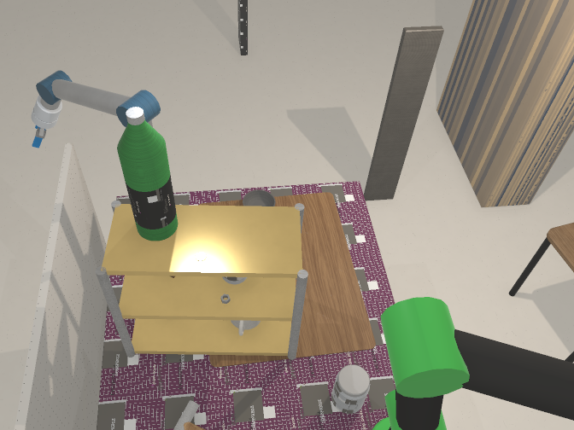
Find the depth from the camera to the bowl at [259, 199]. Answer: It's 1.74 m away.
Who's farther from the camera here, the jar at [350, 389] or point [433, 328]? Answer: The more distant is the jar at [350, 389].
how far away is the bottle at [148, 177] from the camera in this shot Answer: Roughly 1.01 m from the viewpoint.
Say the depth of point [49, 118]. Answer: Roughly 1.57 m.
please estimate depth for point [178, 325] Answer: About 1.43 m from the camera.
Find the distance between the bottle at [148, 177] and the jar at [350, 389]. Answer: 0.65 m or so.
